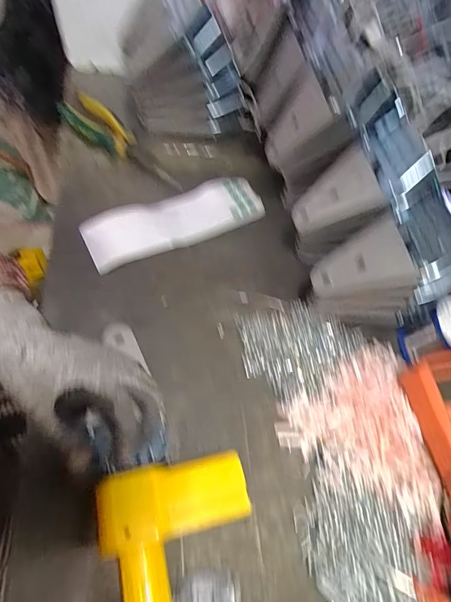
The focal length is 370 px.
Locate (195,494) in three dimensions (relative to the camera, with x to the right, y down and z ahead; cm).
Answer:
(-2.3, 14.8, 28.0)

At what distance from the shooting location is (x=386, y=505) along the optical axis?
325mm

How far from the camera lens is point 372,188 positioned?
1.121 ft

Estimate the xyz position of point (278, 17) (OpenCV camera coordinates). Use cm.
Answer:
(5.8, -31.0, 40.1)

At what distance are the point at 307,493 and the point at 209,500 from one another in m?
0.107

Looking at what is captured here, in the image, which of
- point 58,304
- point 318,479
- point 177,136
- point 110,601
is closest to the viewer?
point 110,601

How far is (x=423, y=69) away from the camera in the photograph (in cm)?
34.0

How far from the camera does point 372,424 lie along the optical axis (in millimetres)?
352

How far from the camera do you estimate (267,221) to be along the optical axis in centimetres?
46.9

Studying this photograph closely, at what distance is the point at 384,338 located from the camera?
1.374ft

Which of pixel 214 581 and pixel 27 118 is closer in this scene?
pixel 214 581

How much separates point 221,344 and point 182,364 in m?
0.048

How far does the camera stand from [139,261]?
16.14 inches

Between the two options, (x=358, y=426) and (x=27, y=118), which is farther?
(x=27, y=118)

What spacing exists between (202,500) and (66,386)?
133 mm

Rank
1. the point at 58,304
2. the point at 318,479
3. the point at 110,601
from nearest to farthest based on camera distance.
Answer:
the point at 110,601 < the point at 318,479 < the point at 58,304

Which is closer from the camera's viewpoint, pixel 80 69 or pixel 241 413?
pixel 241 413

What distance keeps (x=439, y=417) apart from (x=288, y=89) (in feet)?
1.167

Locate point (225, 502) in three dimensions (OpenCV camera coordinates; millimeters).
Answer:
(0, 152, 277)

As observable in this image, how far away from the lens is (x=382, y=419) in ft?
1.161

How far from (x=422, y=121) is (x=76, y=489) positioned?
0.477m

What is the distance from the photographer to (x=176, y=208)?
0.450m

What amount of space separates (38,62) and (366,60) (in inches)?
20.96
